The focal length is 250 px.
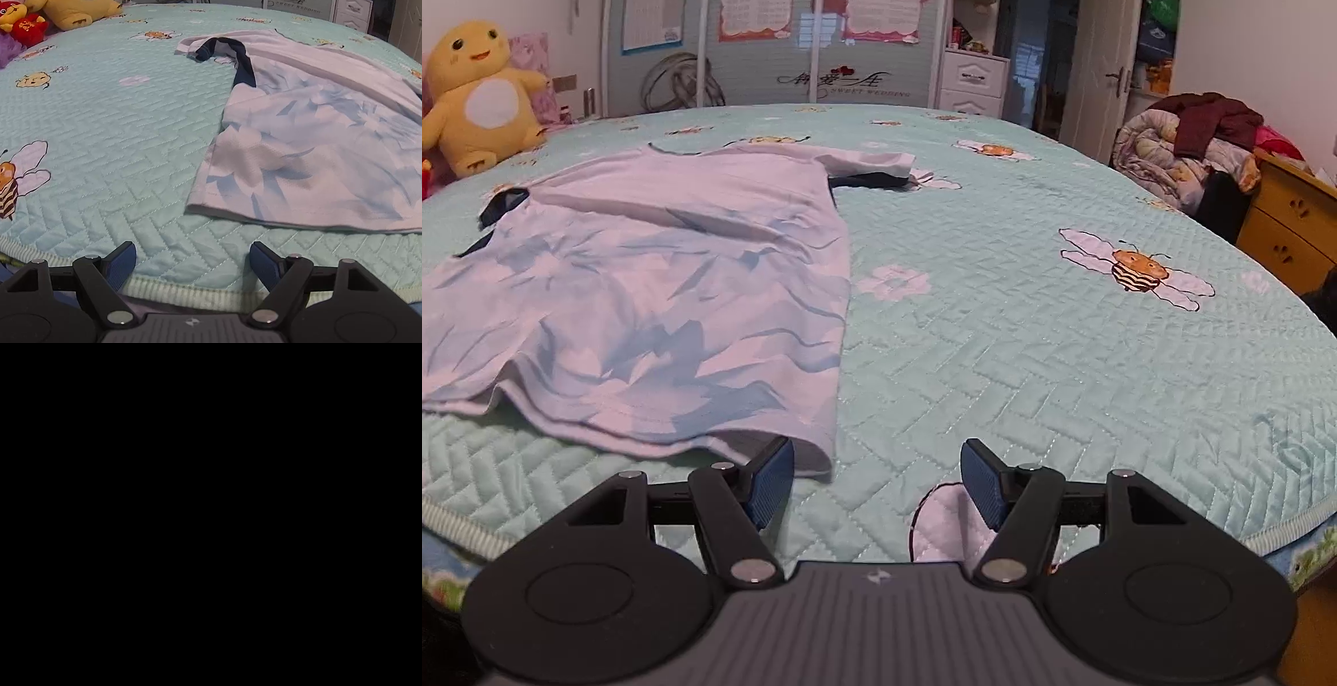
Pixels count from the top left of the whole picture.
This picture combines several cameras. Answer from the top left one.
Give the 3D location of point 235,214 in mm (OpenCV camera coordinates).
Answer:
(17, 30, 173)

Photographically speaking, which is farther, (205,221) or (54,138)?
(54,138)

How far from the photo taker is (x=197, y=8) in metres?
1.033

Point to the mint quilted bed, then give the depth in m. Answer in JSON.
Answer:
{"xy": [96, 119], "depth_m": 0.265}

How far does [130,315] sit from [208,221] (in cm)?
11.6

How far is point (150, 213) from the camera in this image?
0.564ft

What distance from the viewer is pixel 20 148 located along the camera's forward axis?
0.221 metres

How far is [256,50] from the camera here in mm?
451

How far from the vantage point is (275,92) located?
1.072 feet

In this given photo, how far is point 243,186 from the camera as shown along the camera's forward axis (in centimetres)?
19.2

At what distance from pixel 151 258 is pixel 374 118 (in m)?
0.354

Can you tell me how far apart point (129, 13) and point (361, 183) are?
1266mm

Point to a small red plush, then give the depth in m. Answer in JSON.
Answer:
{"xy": [17, 21], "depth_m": 0.576}

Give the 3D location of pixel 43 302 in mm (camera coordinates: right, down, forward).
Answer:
(-49, 39, 53)

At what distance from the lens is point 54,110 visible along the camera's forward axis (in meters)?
0.285

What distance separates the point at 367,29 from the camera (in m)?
1.809

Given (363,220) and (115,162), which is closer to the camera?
(363,220)

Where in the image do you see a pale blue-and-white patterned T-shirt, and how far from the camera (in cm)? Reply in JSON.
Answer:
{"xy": [328, 146], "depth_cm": 24.0}

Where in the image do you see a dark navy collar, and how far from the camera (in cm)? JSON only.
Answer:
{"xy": [239, 60], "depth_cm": 40.9}

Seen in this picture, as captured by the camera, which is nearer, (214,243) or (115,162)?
(214,243)

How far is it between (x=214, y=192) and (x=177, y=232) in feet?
0.141
